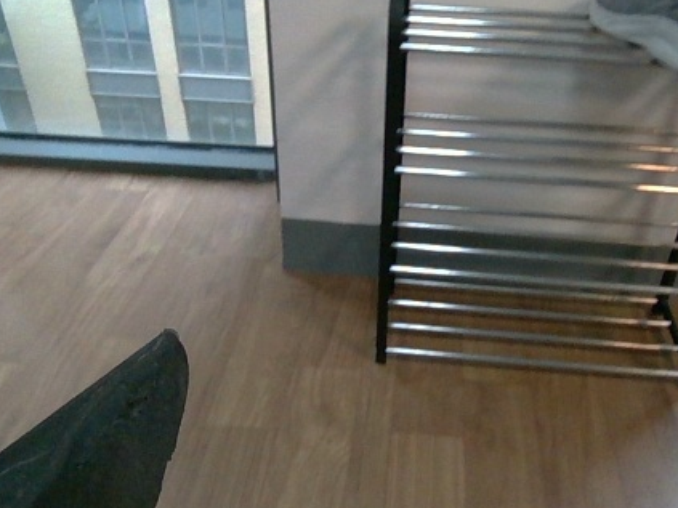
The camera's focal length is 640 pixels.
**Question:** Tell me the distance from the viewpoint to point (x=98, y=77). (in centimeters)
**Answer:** approx. 159.1 cm

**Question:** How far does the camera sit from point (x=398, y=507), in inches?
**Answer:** approx. 29.5 in

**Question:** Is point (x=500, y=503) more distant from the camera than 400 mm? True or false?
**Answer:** true

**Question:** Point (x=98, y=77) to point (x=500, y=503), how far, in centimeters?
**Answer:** approx. 136.0 cm

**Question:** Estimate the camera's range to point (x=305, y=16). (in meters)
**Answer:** approx. 0.864 m

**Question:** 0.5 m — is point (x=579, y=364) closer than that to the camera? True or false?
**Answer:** false

